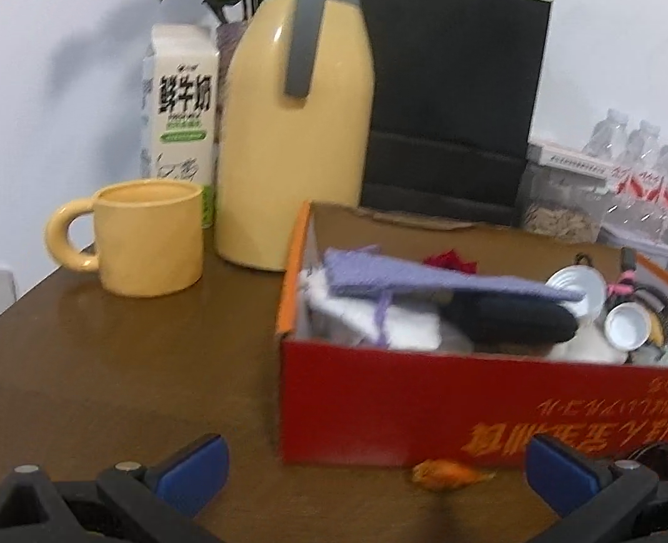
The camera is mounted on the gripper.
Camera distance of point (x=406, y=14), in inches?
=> 18.7 in
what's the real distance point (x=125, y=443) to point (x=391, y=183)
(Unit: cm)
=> 41.5 cm
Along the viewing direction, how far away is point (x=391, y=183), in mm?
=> 536 mm
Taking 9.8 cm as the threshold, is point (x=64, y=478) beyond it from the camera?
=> yep
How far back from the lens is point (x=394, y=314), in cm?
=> 23.5 cm
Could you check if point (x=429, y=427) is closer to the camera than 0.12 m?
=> nope
